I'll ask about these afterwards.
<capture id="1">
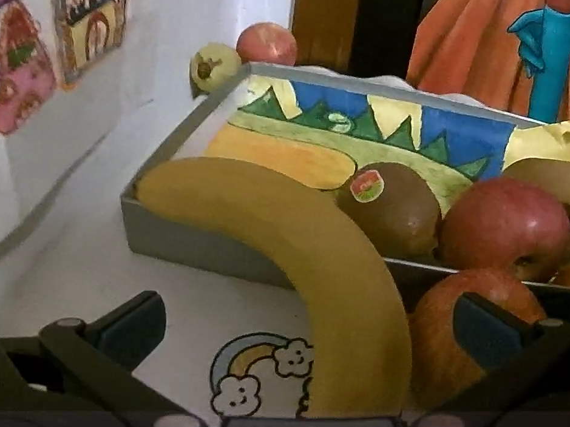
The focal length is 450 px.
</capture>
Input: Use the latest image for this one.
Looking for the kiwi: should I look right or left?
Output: right
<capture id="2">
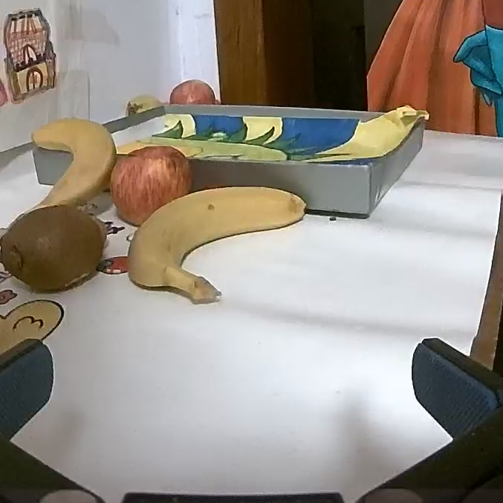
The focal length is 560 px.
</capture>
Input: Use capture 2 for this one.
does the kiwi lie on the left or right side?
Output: left
